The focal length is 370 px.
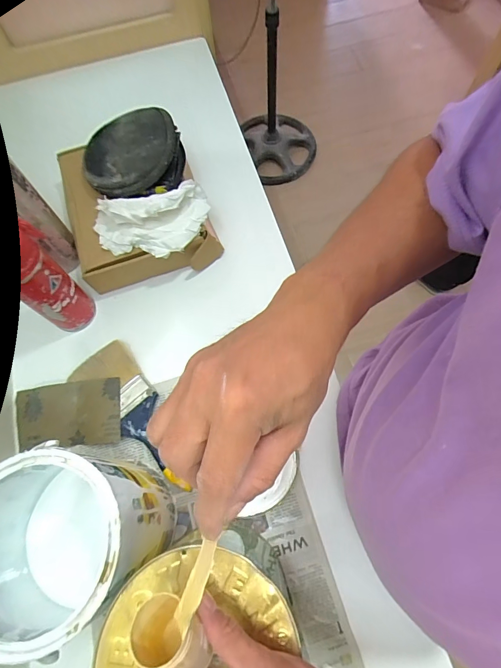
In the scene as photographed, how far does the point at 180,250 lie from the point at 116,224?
4.56 inches

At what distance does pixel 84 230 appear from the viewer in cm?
61.0

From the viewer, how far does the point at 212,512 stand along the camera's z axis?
207 mm

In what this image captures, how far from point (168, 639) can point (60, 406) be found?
37.0cm

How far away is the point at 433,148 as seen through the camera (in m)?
0.30

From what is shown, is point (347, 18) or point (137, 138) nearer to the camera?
point (137, 138)

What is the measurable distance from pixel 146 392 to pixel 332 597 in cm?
36.8

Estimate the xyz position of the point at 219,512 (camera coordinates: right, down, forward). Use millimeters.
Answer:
(-17, 100, 207)

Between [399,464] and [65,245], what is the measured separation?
22.71 inches

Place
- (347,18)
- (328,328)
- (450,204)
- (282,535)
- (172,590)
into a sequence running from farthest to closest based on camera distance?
(347,18), (282,535), (172,590), (450,204), (328,328)

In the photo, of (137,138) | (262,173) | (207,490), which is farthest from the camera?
(262,173)

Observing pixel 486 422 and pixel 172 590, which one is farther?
pixel 172 590

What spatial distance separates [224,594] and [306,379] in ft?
0.74

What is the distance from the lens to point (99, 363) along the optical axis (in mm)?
557

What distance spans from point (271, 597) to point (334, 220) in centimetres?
150.7

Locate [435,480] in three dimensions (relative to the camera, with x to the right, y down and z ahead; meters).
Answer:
(0.120, 0.095, 0.240)

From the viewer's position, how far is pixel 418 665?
0.43 metres

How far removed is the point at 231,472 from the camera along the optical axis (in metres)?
0.20

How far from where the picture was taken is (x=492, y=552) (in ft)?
0.66

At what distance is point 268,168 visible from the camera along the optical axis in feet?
5.16

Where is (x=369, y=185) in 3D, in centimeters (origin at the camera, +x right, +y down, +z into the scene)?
(55.2, -68.7, 170.7)

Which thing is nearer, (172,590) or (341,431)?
(172,590)

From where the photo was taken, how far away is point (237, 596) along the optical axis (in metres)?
0.31
